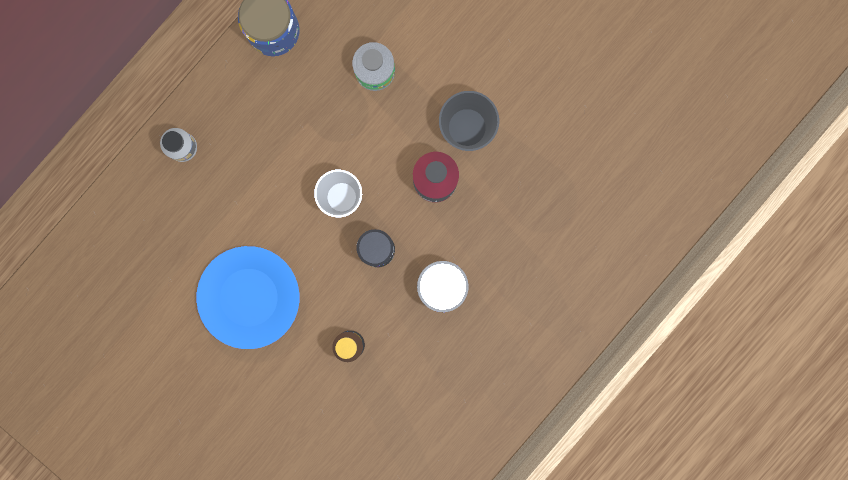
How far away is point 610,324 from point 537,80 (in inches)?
15.14

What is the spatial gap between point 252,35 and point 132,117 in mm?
950

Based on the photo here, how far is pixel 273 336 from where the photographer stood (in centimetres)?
239.8

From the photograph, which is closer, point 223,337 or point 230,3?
point 223,337

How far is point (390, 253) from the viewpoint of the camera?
228.3 cm

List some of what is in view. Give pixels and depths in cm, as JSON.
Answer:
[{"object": "plate", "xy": [247, 297], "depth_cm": 241.0}, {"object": "bottle", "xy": [178, 145], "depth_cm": 232.3}]

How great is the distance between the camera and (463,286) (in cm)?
230.4

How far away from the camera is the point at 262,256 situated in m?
2.403

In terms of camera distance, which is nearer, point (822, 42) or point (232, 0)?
point (822, 42)

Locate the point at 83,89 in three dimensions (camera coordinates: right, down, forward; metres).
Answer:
(-0.646, -0.286, 3.040)

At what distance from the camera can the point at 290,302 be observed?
2.401m

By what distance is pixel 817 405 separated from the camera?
10.350ft

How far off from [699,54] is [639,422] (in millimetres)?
970

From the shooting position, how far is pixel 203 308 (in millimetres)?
2400

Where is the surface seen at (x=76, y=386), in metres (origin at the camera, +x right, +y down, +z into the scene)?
(-0.523, 0.220, 2.410)

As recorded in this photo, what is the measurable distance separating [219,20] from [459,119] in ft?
3.026

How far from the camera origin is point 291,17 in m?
2.300

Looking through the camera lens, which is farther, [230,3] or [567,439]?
[230,3]
